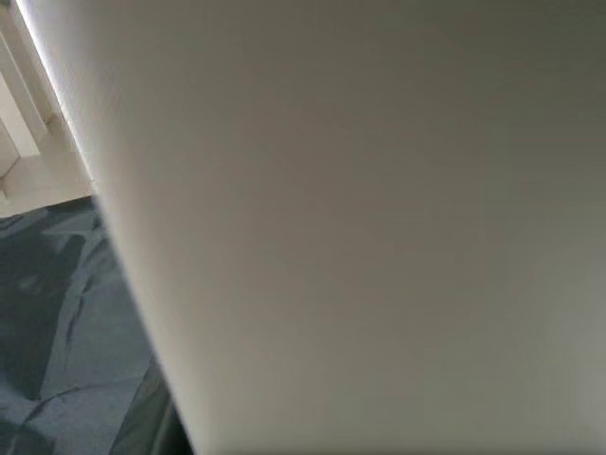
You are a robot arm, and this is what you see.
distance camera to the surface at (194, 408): 6.1 cm.
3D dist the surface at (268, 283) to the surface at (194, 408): 2.7 cm.
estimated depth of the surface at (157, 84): 4.1 cm.
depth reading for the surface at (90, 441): 21.9 cm.
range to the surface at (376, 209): 4.6 cm.
